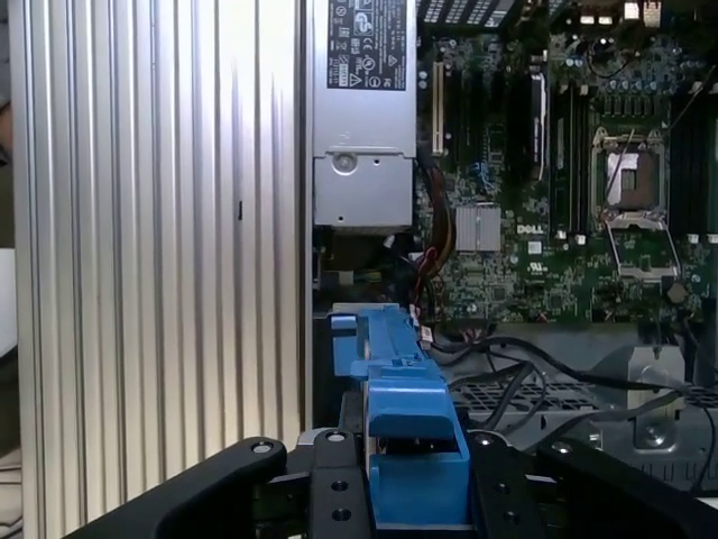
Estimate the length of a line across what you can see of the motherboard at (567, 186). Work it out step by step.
Actual size ~ 29.3 cm
Edge pixels: (567, 27), (567, 321)
Size in pixels = 321 - 27 = 294 px
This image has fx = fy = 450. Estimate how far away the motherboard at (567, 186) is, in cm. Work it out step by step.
Depth = focal length * actual size / size in pixels = 450 * 29.3 / 294 = 44.8 cm
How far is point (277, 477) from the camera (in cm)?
10.4
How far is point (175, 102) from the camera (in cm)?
45.7
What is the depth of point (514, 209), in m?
0.445
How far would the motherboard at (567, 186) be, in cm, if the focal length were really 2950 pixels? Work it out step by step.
Depth = focal length * actual size / size in pixels = 2950 * 29.3 / 294 = 294.0 cm
